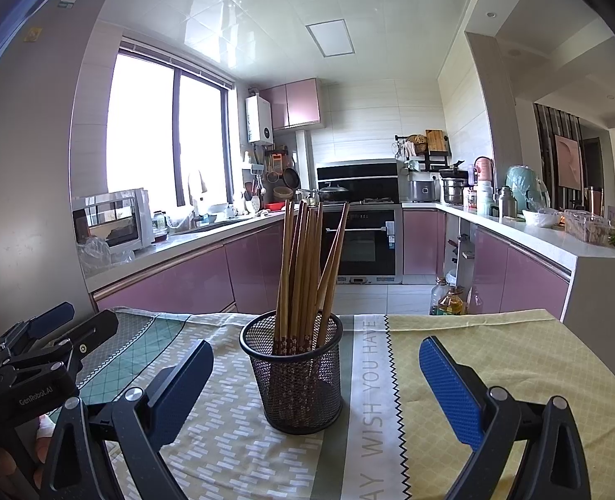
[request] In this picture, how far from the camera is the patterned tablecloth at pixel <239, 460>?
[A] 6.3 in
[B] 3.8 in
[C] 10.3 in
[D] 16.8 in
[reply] [A] 6.3 in
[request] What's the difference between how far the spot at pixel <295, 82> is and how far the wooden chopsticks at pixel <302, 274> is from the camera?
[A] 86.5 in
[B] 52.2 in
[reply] [A] 86.5 in
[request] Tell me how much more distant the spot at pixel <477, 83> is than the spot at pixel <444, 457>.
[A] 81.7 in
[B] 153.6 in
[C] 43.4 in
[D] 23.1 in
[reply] [C] 43.4 in
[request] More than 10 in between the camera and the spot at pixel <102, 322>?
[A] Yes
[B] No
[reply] [B] No
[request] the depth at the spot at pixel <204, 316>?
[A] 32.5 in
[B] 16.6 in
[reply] [B] 16.6 in
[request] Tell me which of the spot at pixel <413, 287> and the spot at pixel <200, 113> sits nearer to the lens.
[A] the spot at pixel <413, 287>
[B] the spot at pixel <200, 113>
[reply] [B] the spot at pixel <200, 113>
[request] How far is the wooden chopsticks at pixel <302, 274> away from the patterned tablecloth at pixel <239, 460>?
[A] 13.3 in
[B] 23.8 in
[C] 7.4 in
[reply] [C] 7.4 in
